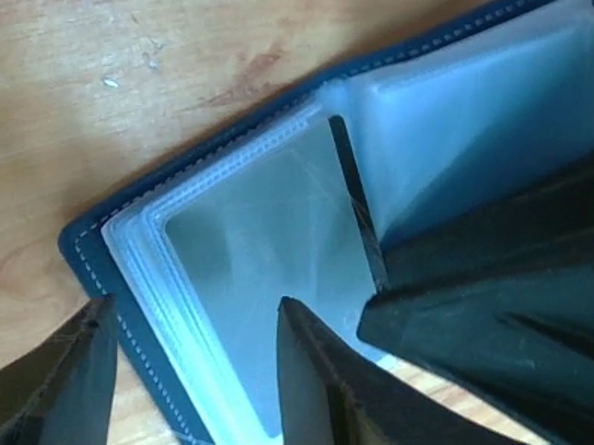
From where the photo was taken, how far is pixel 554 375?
0.162m

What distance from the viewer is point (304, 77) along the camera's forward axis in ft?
0.561

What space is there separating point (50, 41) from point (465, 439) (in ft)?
0.365

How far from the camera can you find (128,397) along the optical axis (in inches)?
7.11

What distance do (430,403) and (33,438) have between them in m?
0.053

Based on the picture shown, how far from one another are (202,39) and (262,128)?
1.06 inches

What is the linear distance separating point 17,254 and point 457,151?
0.388 feet

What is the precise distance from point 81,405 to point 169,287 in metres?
0.071

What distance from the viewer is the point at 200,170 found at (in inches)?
6.22

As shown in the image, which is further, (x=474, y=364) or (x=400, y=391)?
(x=474, y=364)

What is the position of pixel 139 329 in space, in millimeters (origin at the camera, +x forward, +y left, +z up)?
(170, 42, -29)

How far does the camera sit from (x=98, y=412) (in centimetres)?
10.6

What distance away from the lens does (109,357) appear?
11.7 cm

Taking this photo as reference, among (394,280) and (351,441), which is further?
(394,280)

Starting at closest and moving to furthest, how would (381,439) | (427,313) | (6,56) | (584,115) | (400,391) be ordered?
1. (381,439)
2. (400,391)
3. (6,56)
4. (427,313)
5. (584,115)

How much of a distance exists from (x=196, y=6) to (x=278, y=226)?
5.9cm

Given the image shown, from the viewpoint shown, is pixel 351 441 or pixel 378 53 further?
pixel 378 53

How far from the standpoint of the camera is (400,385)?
0.323 ft

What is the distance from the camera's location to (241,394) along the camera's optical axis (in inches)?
7.27

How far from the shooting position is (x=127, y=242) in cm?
15.3

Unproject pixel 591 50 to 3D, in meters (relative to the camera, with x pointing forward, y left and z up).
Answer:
(0.183, -0.076, 0.045)

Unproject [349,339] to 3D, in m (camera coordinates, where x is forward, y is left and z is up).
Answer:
(0.199, -0.015, -0.035)

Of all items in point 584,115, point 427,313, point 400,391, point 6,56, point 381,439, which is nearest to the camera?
point 381,439
